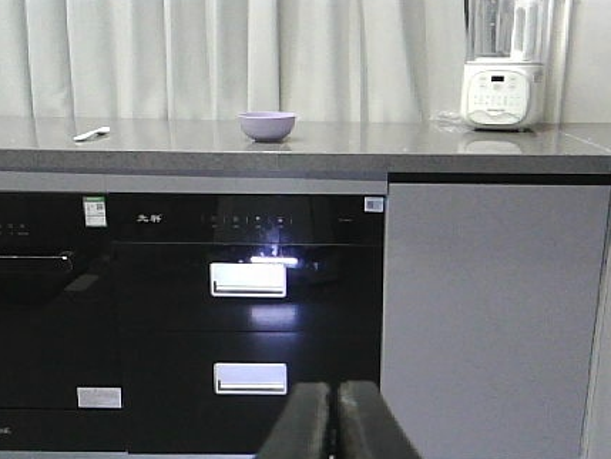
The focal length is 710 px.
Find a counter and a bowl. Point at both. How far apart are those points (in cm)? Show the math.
Counter: pixel (311, 153), depth ≈ 143.9 cm
Bowl: pixel (268, 126), depth ≈ 154.0 cm
Difference across the image ≈ 12.1 cm
Depth difference = 154.0 - 143.9 = 10.1 cm
Total distance = sqrt(difference across the image^2 + depth difference^2) = sqrt(12.1^2 + 10.1^2) = 15.8 cm
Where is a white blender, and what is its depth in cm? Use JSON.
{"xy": [504, 59], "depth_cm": 176.9}
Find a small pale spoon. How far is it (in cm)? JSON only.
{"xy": [90, 133], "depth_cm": 164.5}
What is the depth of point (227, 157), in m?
1.444
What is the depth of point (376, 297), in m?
1.549
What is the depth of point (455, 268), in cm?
152.0
